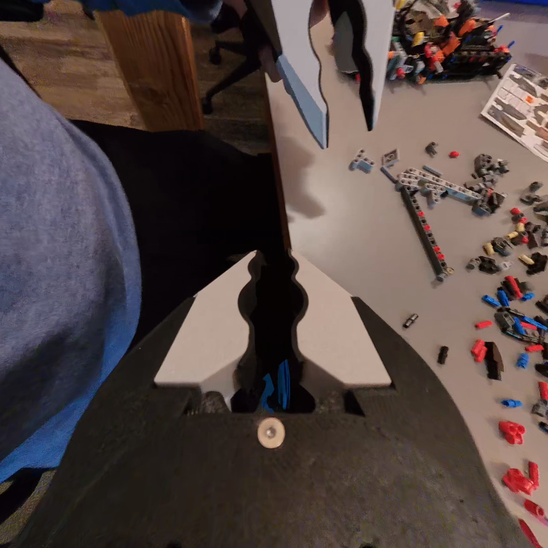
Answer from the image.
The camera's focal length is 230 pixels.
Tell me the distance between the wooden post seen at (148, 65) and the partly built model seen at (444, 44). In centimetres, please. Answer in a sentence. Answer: A straight line from the wooden post seen at (148, 65) to the partly built model seen at (444, 44) would be 63.3 centimetres long.
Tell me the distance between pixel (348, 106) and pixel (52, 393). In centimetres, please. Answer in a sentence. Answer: A straight line from pixel (348, 106) to pixel (52, 393) would be 39.9 centimetres long.
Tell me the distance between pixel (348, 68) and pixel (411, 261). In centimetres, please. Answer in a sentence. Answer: A straight line from pixel (348, 68) to pixel (411, 261) would be 17.7 centimetres long.
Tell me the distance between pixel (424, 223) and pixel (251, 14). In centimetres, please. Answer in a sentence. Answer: A straight line from pixel (424, 223) to pixel (251, 14) would be 22.0 centimetres long.
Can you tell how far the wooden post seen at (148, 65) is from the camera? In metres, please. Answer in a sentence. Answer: In this image, the depth of the wooden post seen at (148, 65) is roughly 0.567 metres.
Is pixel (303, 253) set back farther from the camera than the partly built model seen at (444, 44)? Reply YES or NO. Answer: NO
